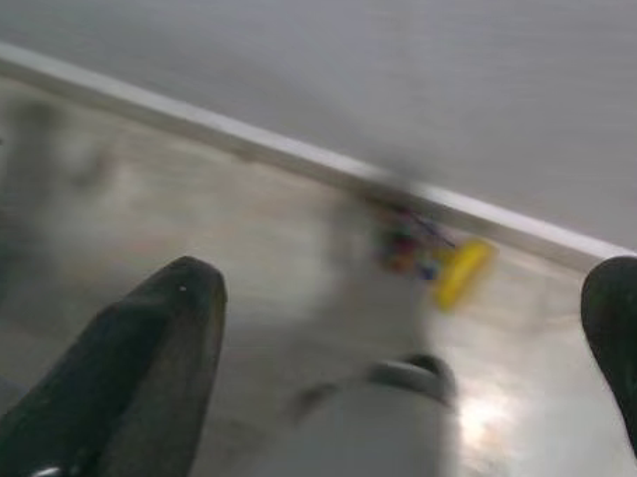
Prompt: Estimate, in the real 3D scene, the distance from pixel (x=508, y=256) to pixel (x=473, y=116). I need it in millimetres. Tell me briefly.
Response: About 291 millimeters, straight-line.

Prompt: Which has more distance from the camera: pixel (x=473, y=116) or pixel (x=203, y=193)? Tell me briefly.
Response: pixel (x=203, y=193)

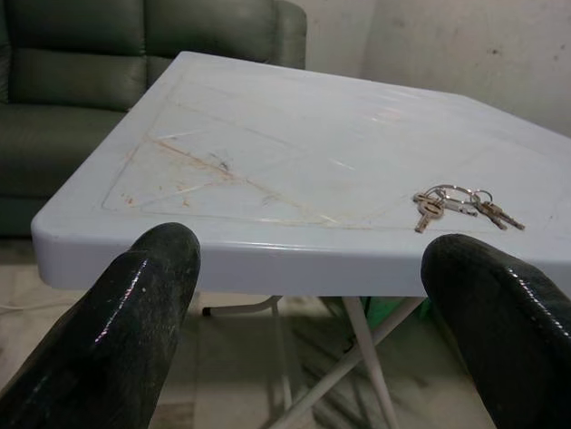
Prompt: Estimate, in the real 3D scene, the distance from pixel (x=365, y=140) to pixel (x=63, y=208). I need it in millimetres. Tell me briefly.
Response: About 361 millimeters, straight-line.

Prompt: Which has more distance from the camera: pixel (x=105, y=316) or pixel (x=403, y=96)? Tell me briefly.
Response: pixel (x=403, y=96)

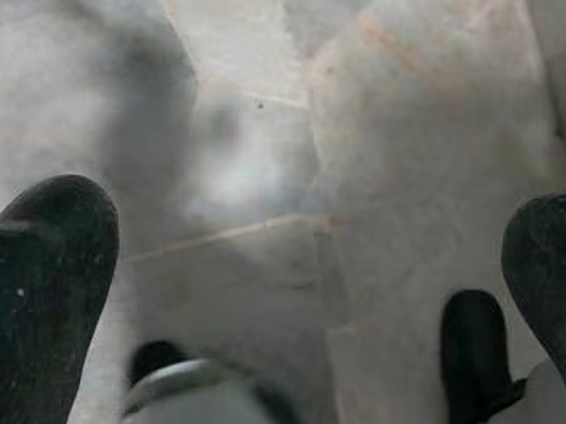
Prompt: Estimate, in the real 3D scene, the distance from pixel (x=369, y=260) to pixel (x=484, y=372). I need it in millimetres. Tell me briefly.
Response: About 156 millimeters, straight-line.

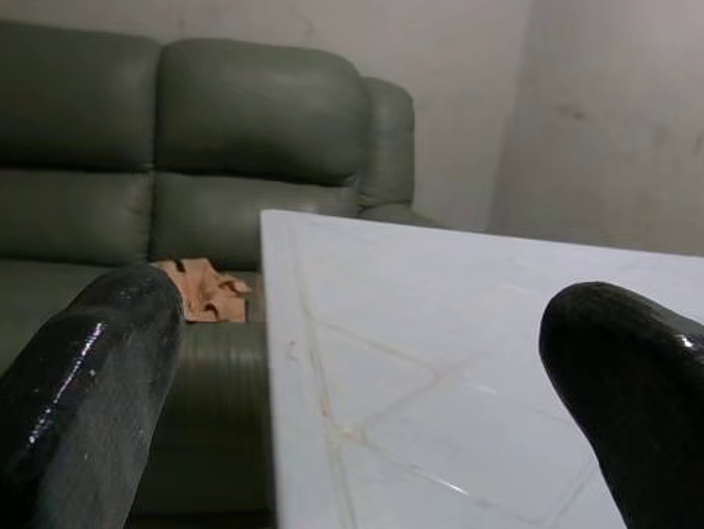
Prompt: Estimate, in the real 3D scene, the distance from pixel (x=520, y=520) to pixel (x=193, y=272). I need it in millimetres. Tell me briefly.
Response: About 976 millimeters, straight-line.

